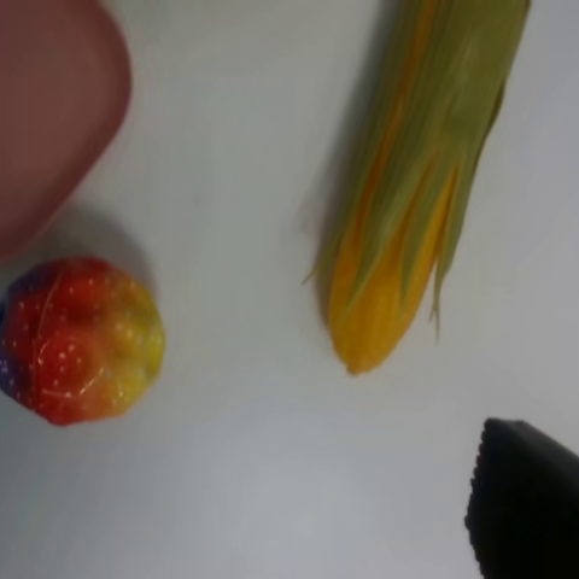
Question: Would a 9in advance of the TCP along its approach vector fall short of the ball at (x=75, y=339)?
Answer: nope

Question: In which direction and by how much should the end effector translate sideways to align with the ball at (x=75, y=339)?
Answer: From here, 4.7cm left.

